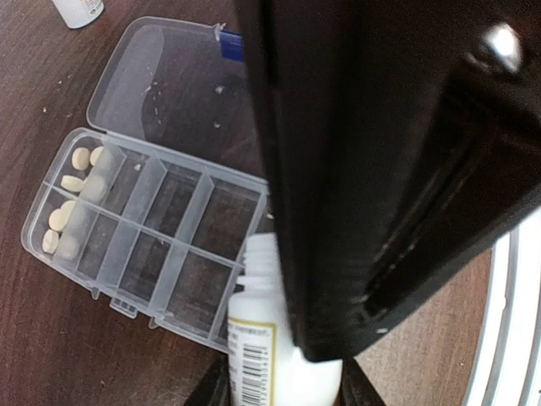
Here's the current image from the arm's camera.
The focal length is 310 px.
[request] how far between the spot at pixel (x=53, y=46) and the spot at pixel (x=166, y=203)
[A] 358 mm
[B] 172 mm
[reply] [B] 172 mm
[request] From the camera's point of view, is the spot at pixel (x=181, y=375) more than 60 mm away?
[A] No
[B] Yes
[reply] [B] Yes
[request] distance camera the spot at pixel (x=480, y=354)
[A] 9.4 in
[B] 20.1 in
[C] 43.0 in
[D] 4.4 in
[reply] [D] 4.4 in
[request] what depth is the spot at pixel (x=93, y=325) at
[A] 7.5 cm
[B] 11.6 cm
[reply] [B] 11.6 cm
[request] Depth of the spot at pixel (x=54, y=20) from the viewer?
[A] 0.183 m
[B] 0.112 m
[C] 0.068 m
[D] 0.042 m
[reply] [A] 0.183 m
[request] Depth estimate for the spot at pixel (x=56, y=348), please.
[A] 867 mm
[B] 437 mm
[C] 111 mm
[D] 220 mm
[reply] [C] 111 mm
